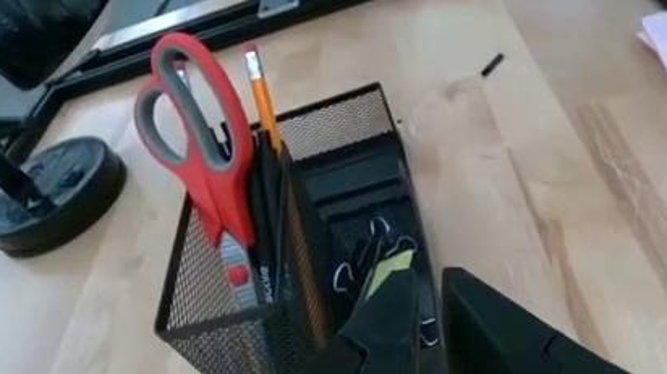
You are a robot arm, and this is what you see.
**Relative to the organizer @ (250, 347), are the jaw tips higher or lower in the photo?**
higher

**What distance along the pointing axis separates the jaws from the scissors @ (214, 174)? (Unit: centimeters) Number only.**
12.6

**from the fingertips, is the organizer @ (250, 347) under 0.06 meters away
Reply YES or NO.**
NO

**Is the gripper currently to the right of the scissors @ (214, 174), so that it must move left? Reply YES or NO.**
YES

